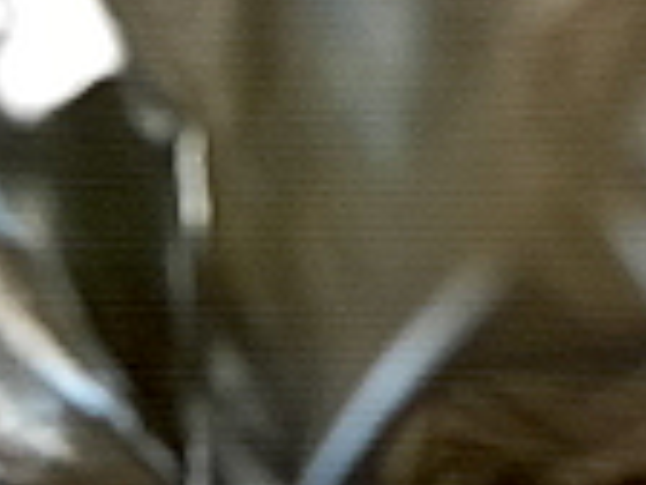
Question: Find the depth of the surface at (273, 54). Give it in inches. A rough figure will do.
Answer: Maybe 4 inches.

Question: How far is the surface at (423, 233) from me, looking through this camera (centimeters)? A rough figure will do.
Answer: Its depth is about 11 centimeters.

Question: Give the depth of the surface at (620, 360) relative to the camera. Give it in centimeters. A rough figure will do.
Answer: It's 10 centimeters away.

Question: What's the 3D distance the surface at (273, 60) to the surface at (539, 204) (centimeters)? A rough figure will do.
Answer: Approximately 6 centimeters.

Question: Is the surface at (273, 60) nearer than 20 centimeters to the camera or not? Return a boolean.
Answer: True

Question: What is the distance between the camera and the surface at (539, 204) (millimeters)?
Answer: Somewhere near 100 millimeters.

